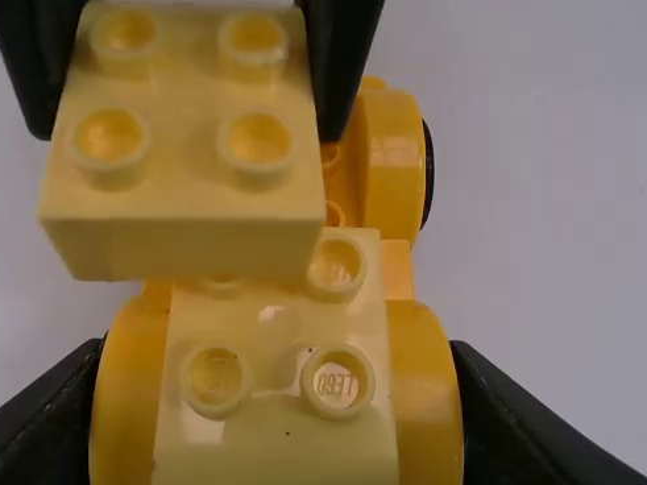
The real-world width of the loose pale yellow block is close to 32 mm.
Between the loose pale yellow block and the dark wheel, the one that comes first in depth is the loose pale yellow block.
The distance from the dark wheel at [428, 178] to the loose pale yellow block at [186, 206] is 61 mm.
